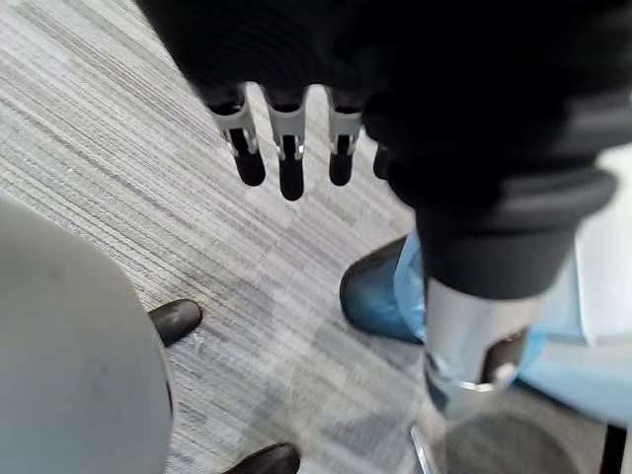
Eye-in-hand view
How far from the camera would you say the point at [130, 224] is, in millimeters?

Somewhere near 500 mm.

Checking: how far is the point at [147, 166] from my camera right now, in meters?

0.527 m, roughly.

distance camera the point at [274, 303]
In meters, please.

That's 0.557 m.

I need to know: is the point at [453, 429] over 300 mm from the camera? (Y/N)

Y.

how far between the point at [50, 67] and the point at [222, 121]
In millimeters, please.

They're about 621 mm apart.

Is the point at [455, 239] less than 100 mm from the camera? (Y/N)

Y.

